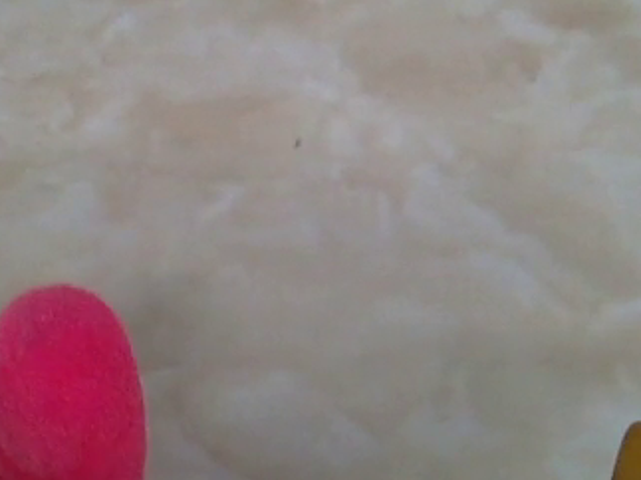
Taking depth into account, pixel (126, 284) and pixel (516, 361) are 10.9 cm apart.
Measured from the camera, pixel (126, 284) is 22.6 cm away.
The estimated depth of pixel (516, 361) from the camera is 21.1 cm.
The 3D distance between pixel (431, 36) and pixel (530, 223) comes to 9.1 cm.
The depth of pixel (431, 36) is 29.4 cm.
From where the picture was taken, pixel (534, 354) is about 21.3 cm away.
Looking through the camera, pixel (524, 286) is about 22.6 cm away.
